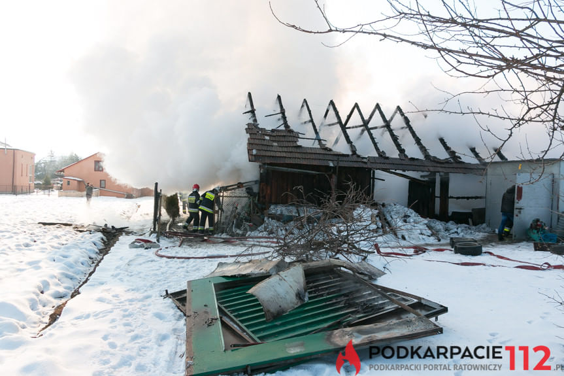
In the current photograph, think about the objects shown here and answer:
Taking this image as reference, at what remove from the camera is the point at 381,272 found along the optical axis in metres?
5.78

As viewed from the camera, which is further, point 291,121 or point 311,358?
point 291,121

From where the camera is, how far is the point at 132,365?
9.98ft

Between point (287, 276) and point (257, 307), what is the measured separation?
0.53m

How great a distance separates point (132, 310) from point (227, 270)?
161cm

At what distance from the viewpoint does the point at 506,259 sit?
721 cm

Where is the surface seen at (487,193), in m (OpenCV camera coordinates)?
(8.53, 0.22, 13.55)

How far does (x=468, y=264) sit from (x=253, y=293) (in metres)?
4.98

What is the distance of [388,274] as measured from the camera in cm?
606

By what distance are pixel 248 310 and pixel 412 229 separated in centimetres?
869

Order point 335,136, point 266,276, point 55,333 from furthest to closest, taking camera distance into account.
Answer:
point 335,136
point 266,276
point 55,333

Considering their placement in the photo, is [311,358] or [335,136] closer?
[311,358]

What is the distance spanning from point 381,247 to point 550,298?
471 cm

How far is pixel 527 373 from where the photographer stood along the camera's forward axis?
2715 millimetres

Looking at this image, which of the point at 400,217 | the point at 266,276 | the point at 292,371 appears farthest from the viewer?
the point at 400,217

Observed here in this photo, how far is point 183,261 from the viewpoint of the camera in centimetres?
724

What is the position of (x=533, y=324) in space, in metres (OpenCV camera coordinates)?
(2.81, 1.52, 3.64)

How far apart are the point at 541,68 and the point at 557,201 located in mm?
11659

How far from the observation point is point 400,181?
14875 millimetres

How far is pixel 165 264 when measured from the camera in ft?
22.9

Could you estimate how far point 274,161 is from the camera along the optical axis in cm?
1153

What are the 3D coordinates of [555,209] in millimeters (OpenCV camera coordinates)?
(8691, 684, 10352)

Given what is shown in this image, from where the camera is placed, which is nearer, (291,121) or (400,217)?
(400,217)
